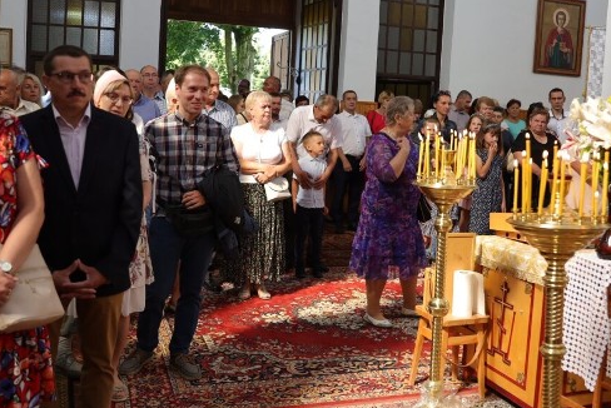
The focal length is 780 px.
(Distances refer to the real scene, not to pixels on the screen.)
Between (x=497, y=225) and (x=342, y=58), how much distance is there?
7.56m

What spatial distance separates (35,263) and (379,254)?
9.37 feet

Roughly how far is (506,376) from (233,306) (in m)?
2.28

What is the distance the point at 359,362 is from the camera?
467 cm

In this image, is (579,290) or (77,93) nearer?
(77,93)

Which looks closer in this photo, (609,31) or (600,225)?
(600,225)

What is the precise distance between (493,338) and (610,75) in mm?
4999

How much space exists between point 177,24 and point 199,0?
12.6 m

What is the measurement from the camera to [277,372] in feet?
14.6

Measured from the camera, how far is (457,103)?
10603mm

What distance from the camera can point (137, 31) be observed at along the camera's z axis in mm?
10414

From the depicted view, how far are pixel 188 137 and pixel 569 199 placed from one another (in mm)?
2401

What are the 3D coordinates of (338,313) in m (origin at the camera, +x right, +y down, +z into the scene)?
(0.24, 0.79, 5.65)

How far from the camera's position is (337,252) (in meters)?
7.89

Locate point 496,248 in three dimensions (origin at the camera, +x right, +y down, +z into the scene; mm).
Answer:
(1041, 241, 4216)

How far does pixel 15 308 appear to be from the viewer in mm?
2341

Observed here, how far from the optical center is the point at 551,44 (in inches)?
489

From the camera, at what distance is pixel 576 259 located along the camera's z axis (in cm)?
361

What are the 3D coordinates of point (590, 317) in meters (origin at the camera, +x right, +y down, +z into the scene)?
(1.28, 0.51, 3.48)

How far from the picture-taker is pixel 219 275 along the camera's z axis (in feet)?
20.9

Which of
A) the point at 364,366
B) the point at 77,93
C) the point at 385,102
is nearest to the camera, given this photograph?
the point at 77,93

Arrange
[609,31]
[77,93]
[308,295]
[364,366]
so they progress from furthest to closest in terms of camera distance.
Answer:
1. [609,31]
2. [308,295]
3. [364,366]
4. [77,93]

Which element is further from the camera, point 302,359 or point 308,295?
point 308,295
